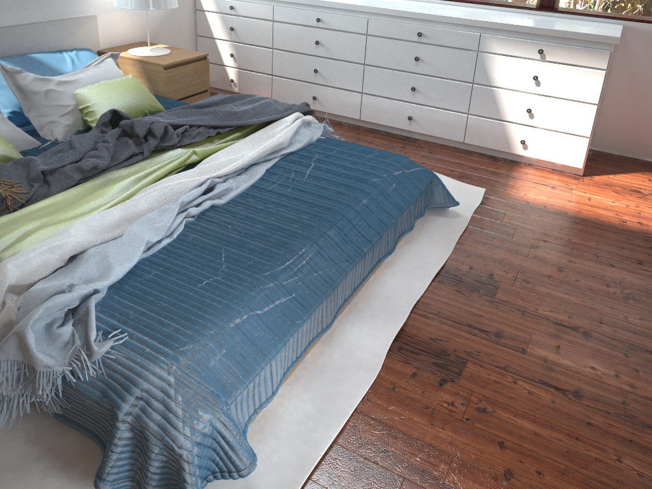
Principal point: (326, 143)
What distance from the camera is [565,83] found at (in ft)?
11.0

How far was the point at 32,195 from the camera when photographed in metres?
2.12

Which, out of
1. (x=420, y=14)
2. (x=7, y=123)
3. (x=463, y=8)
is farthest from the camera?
(x=463, y=8)

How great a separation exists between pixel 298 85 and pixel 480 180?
161 cm

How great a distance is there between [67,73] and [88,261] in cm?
172

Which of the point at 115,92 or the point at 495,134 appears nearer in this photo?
the point at 115,92

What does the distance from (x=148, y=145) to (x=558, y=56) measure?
2.40 meters

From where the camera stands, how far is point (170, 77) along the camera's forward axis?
3.54m

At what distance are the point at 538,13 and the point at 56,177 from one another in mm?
3201

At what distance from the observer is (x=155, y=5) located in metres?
3.50

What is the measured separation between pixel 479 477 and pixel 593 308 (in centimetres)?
101

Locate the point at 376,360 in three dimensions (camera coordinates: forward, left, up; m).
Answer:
(1.89, -0.17, -0.74)

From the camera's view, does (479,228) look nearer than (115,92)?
Yes

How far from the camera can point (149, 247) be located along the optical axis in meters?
1.93

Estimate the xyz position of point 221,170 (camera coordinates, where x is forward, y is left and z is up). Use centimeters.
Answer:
(236, 44, -11)

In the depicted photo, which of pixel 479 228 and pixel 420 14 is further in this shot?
pixel 420 14

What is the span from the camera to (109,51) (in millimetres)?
3731

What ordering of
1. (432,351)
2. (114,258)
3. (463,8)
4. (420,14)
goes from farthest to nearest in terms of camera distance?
(463,8), (420,14), (432,351), (114,258)

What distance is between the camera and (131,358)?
57.9 inches

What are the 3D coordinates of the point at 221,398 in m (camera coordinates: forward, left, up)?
(1.43, 0.27, -0.66)

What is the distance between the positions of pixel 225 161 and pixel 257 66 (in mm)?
1999

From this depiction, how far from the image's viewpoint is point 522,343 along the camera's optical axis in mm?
2027

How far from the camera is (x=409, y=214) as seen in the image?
2.58 meters
